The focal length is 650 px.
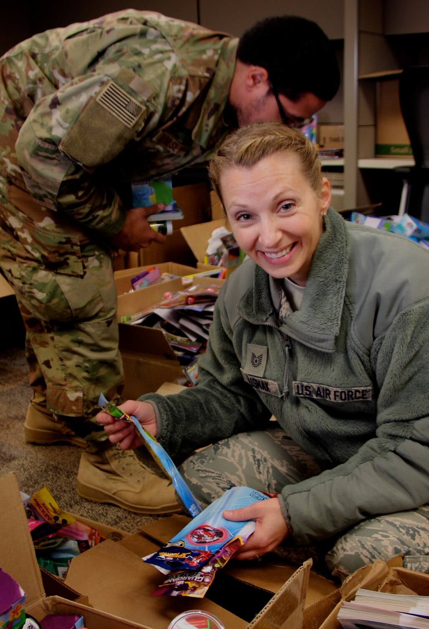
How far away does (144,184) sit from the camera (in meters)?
2.03

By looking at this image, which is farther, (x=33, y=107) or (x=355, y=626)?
(x=33, y=107)

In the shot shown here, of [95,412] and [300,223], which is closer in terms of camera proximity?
[300,223]

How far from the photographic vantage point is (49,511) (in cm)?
147

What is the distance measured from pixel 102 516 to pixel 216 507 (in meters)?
0.78

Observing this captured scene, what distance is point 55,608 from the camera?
3.55ft

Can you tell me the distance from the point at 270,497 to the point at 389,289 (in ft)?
1.48

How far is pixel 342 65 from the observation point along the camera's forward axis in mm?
3972

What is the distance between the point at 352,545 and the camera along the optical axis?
1150 mm

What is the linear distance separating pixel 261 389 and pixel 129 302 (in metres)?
1.26

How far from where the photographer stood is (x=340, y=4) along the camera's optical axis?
11.3 feet

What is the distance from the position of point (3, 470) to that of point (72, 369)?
46 cm

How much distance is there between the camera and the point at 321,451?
1.34m

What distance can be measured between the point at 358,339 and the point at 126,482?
993 mm

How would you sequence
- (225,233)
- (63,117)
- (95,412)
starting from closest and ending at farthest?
(63,117) → (95,412) → (225,233)

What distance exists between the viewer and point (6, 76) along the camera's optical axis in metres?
1.87

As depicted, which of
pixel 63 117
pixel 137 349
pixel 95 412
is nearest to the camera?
pixel 63 117

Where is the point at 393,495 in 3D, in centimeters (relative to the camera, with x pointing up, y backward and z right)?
(-32, -113, 32)

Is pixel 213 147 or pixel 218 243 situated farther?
pixel 218 243

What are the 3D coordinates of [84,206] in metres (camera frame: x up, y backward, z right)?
(0.29, -1.77, -0.35)

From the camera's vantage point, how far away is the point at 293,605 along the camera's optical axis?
0.82 m

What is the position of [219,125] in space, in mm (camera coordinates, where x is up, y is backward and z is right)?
(554, -1924, 14)

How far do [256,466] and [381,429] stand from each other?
368mm
